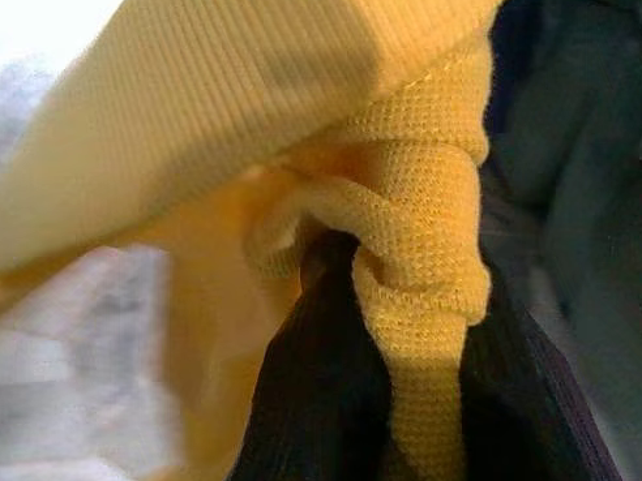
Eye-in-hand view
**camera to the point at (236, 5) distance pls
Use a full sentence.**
The distance between the camera and the point at (236, 5) comes out to 6.3 cm.

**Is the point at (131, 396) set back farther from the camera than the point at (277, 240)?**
yep

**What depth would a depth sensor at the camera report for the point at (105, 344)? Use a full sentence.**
The distance from the camera to the point at (105, 344) is 90.1 cm.

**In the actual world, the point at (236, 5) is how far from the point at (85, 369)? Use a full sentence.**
Taking depth into account, the point at (236, 5) and the point at (85, 369) are 92.2 cm apart.

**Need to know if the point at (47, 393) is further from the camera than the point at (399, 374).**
yep

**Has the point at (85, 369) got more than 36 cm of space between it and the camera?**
yep

